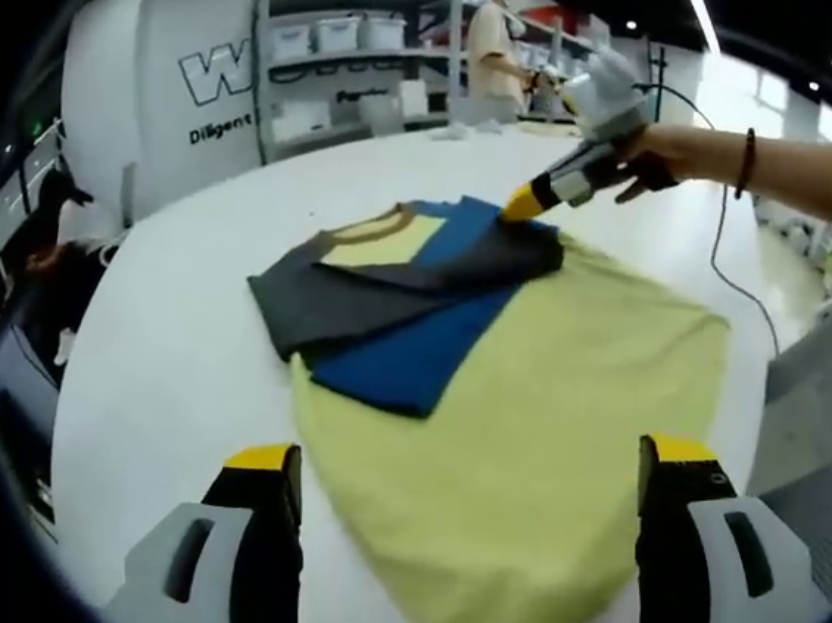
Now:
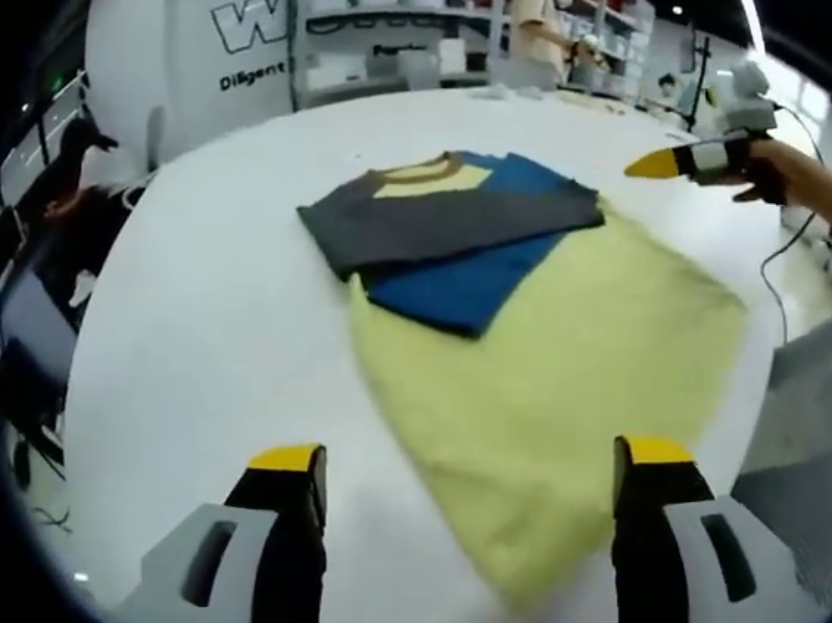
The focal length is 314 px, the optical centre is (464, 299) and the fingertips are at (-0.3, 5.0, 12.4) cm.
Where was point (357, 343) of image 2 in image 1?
[300, 429]
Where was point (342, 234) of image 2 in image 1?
[287, 308]
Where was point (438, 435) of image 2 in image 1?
[390, 527]
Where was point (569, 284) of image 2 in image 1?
[526, 341]
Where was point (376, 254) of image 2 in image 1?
[318, 329]
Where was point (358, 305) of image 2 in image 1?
[299, 389]
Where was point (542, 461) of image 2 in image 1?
[502, 547]
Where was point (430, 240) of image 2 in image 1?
[375, 309]
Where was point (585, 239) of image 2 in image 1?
[544, 284]
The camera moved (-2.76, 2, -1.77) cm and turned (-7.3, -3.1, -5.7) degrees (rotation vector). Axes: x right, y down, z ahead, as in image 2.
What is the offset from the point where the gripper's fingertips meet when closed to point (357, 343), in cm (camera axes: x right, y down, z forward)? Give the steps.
In image 1: (300, 429)
Lens distortion: too large to triangulate
Estimated depth ≈ 19.4 cm
Right of the camera ≈ -7.0 cm
Down from the camera ≈ 2.8 cm
Offset = (right, down, depth) − fingertips = (-7.0, 2.8, 19.4) − (-0.3, 5.0, 12.4) = (-6.7, -2.2, 7.0) cm
Would the fingertips close on that exact spot? no
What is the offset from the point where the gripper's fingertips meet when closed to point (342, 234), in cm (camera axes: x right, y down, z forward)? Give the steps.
In image 1: (287, 308)
Lens distortion: too large to triangulate
Estimated depth ≈ 26.5 cm
Right of the camera ≈ -11.1 cm
Down from the camera ≈ -5.9 cm
Offset = (right, down, depth) − fingertips = (-11.1, -5.9, 26.5) − (-0.3, 5.0, 12.4) = (-10.8, -10.9, 14.1) cm
Would the fingertips close on that exact spot? no
